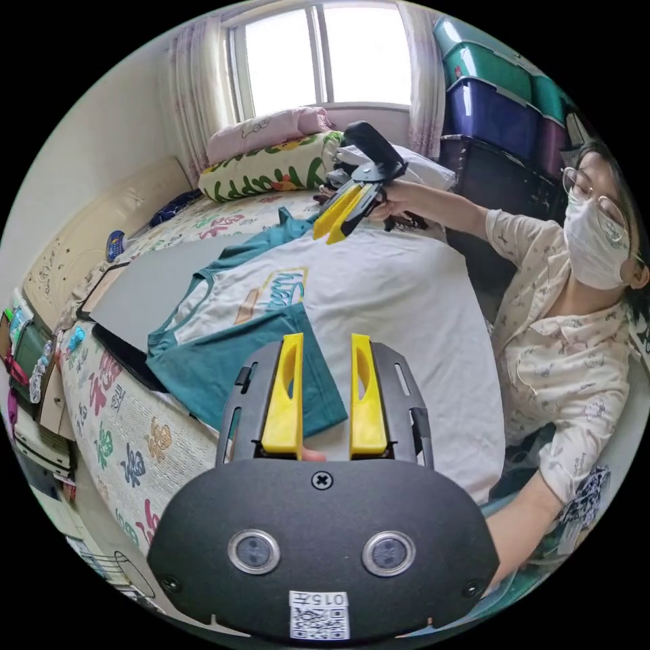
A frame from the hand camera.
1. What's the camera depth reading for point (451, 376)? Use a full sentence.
Seen from the camera, point (451, 376) lies at a depth of 38.6 cm.
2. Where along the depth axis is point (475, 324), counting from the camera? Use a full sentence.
The photo places point (475, 324) at a depth of 45.9 cm.
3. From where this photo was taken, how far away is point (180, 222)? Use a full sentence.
Point (180, 222) is at a depth of 176.4 cm.
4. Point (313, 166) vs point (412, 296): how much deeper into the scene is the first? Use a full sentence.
The range offset of point (313, 166) beyond point (412, 296) is 88.1 cm.
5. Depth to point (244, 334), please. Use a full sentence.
Point (244, 334) has a depth from the camera of 50.5 cm.
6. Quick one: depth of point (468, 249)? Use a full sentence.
The photo places point (468, 249) at a depth of 173.7 cm.
